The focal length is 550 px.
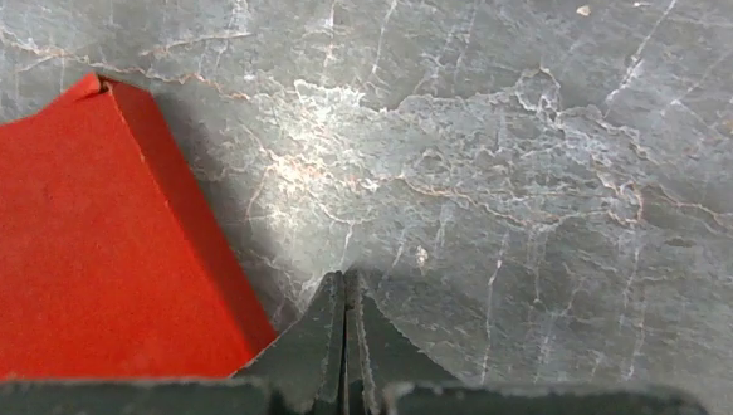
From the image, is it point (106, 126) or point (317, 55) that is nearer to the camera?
point (106, 126)

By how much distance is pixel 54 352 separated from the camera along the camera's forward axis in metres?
0.120

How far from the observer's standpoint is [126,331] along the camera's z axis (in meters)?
0.125

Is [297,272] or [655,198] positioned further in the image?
[297,272]

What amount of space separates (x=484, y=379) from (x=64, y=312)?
0.350 feet

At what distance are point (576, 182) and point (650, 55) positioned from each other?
3.5 centimetres

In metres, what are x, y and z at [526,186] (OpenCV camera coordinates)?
(0.041, -0.005, 0.142)

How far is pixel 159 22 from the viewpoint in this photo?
0.534ft

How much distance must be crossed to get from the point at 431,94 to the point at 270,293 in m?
0.073

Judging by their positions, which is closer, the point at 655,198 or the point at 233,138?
the point at 655,198

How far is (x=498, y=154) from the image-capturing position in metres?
0.143

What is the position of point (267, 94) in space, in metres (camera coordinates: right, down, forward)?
(-0.029, -0.032, 0.156)

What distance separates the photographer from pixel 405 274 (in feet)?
0.492

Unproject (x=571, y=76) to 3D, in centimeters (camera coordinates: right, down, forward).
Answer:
(5.1, -3.3, 13.8)

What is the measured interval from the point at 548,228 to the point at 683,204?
0.032 m

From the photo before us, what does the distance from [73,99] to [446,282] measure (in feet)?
0.351

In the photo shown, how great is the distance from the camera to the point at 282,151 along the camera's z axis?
6.15 inches

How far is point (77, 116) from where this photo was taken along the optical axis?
13.0 cm

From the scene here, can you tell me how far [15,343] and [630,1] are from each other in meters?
0.165

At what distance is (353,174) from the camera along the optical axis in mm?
152

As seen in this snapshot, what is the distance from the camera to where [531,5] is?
0.139m
